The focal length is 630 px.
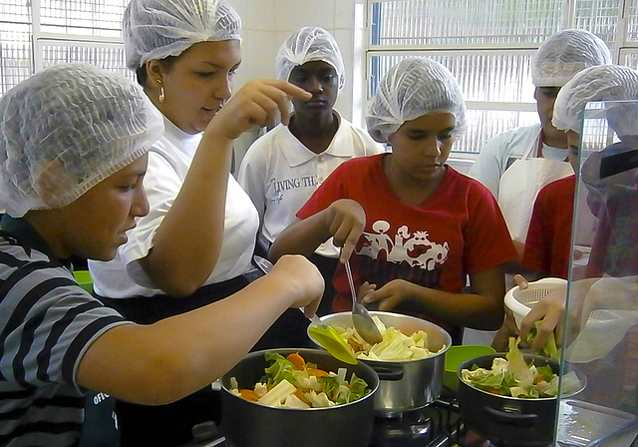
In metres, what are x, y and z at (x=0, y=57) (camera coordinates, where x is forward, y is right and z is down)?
(2.06, -1.04, -0.54)

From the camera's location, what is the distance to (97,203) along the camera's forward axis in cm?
79

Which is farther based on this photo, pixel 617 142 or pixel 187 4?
pixel 187 4

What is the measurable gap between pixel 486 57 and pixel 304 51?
1.03 m

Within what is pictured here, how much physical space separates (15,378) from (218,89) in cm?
62

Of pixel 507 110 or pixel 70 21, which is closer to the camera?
pixel 70 21

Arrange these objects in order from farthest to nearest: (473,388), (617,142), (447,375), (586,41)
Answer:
(586,41), (447,375), (473,388), (617,142)

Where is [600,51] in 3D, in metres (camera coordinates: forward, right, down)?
(1.75, 0.78, -0.48)

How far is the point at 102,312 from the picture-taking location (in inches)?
26.1

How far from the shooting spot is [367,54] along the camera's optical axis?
2930 mm

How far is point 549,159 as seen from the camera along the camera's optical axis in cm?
174

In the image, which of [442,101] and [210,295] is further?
[442,101]

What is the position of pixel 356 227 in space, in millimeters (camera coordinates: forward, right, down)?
(1161, 69, 8)

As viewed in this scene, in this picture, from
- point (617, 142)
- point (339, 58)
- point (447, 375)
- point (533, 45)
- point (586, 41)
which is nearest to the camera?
point (617, 142)

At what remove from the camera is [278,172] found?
1971mm

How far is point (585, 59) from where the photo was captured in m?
1.74

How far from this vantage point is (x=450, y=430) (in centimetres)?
87

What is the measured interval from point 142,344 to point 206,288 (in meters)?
0.49

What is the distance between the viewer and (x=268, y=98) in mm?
910

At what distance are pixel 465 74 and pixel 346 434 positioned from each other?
2.31 m

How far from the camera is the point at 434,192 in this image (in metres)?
1.35

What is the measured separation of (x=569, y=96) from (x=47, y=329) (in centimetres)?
113

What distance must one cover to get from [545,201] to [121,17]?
180 centimetres
